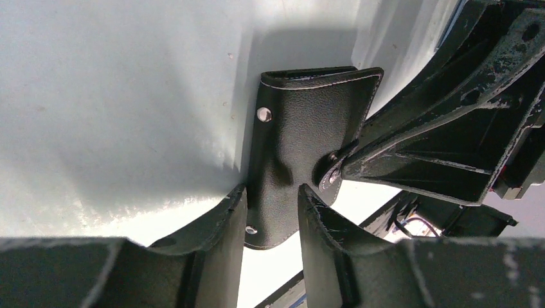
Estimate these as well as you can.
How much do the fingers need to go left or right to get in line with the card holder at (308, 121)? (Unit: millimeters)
right: 18 millimeters
